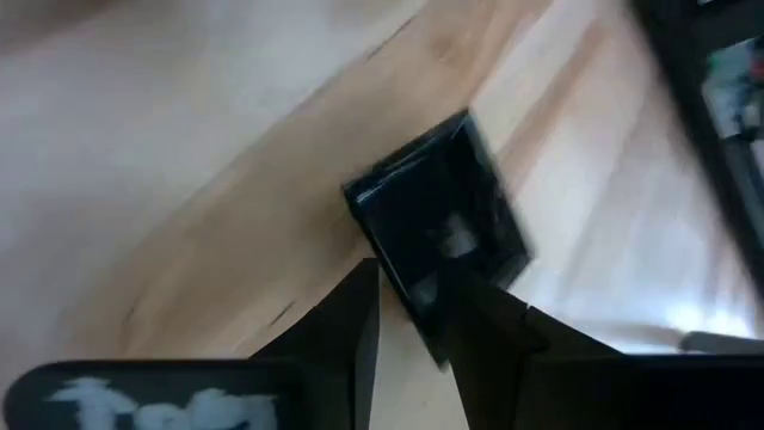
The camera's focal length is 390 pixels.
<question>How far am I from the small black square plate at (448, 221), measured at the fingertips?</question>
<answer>Close to 2.7 cm.</answer>
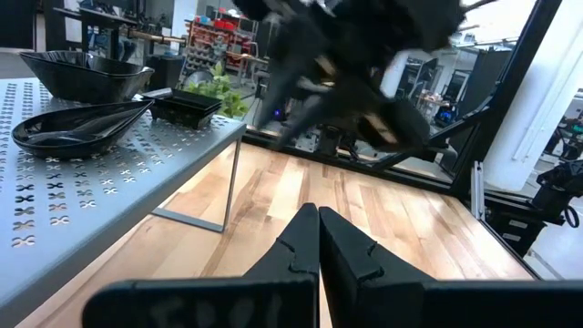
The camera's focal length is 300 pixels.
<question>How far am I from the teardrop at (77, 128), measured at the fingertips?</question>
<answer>Close to 18.0 cm.</answer>
